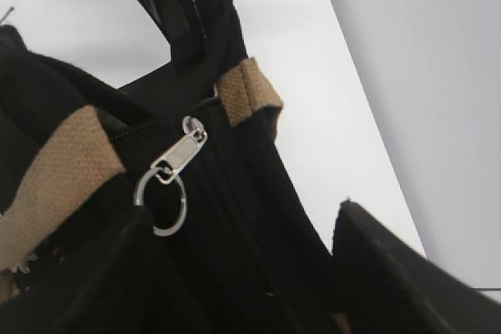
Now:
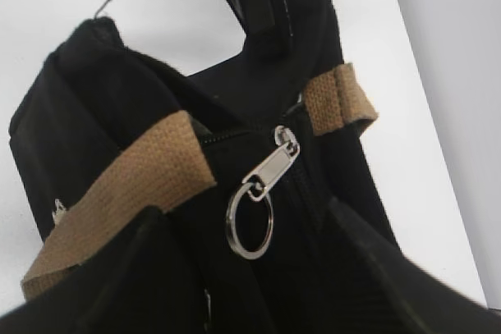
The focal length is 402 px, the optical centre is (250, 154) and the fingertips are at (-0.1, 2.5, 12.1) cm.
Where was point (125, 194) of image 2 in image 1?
[47, 189]
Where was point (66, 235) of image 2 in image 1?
[2, 239]
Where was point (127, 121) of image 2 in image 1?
[41, 121]
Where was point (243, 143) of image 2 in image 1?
[152, 133]
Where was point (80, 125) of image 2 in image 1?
[1, 129]
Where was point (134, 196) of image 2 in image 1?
[54, 190]
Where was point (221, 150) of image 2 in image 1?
[134, 141]
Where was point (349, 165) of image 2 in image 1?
[260, 149]
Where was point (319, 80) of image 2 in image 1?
[229, 75]
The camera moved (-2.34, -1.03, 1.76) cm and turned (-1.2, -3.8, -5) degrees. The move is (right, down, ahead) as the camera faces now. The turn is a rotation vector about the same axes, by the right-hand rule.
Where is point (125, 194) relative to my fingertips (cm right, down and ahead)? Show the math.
Same point in image 1: (47, 189)
Lens distortion: small
Without the rotation = (47, 189) rotated by (1.2, 3.8, 5) degrees = (78, 163)
Shift in x = 78 − 125 = -47 px
Pixels from centre = 78 − 250 = -172 px
Depth = (focal length × move right − pixels from centre × move ahead) ÷ shift = (402 × (-2.34) − (-172) × 1.76) ÷ (-47) = (-940.68 − (-302.72)) ÷ (-47) = -637.96 ÷ (-47) = 13.6 cm
Right of the camera = (x − centre x) × depth ÷ focal length = (125 − 250) × 13.6 ÷ 402 = -4.2 cm
Down from the camera = (y − centre y) × depth ÷ focal length = (194 − 154) × 13.6 ÷ 402 = 1.4 cm
Offset = (right, down, depth) − fingertips = (-4.2, 1.4, 13.6) − (-0.1, 2.5, 12.1) = (-4.1, -1.1, 1.5) cm
Between the fingers? no
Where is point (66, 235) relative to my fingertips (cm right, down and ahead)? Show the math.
Same point in image 1: (2, 239)
Lens distortion: small
Without the rotation = (2, 239) rotated by (1.2, 3.8, 5) degrees = (32, 207)
Shift in x = 32 − 66 = -34 px
Pixels from centre = 32 − 250 = -218 px
Depth = (focal length × move right − pixels from centre × move ahead) ÷ shift = (402 × (-2.34) − (-218) × 1.76) ÷ (-34) = (-940.68 − (-383.68)) ÷ (-34) = -557 ÷ (-34) = 16.4 cm
Right of the camera = (x − centre x) × depth ÷ focal length = (66 − 250) × 16.4 ÷ 402 = -7.5 cm
Down from the camera = (y − centre y) × depth ÷ focal length = (235 − 154) × 16.4 ÷ 402 = 3.3 cm
Offset = (right, down, depth) − fingertips = (-7.5, 3.3, 16.4) − (-0.1, 2.5, 12.1) = (-7.4, 0.8, 4.3) cm
Between the fingers? no
